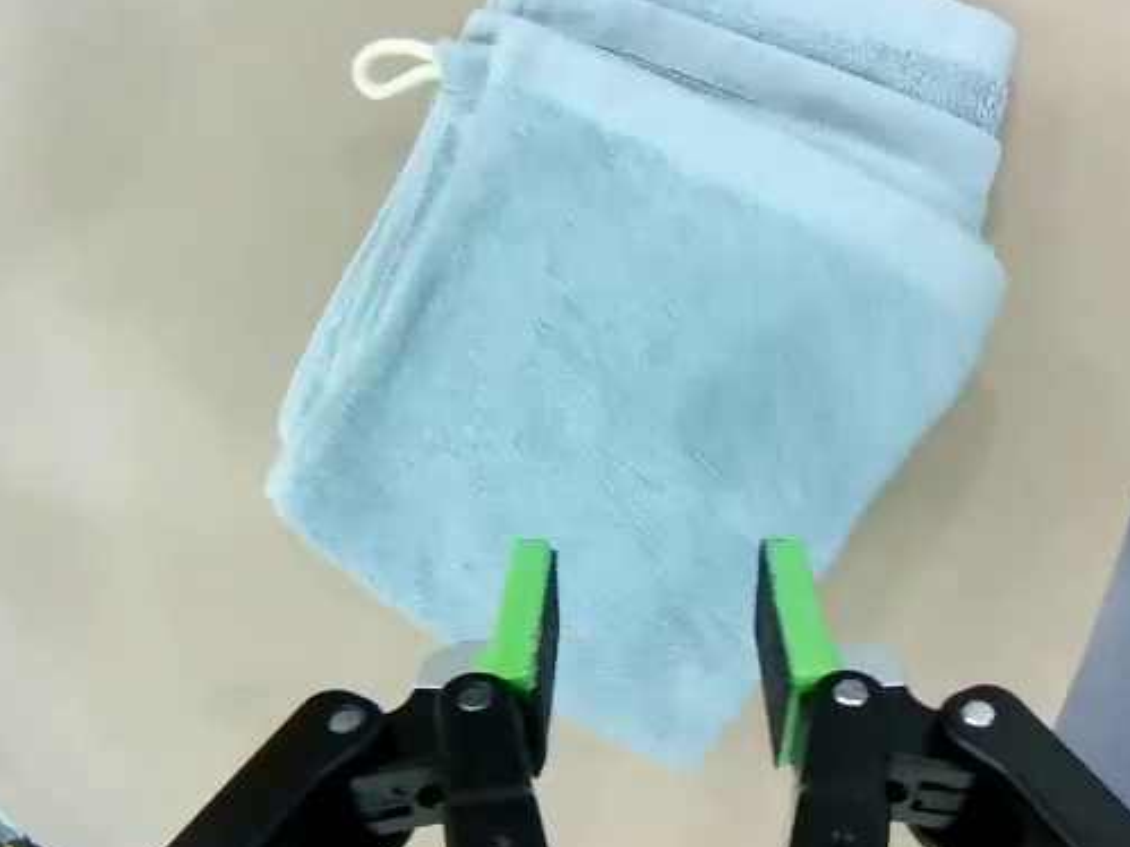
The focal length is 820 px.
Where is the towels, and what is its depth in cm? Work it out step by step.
Pixel: (655, 263)
Edges: (391, 195), (925, 432)
Span in pixels = √((925 − 391)² + (432 − 195)²) = 584 px
Real span ≈ 17.9 cm
Depth = focal length × real span ÷ span in pixels = 820 × 17.9 ÷ 584 = 25.1 cm
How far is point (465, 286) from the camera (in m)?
0.243
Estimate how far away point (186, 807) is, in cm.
34.3
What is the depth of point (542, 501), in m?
0.245
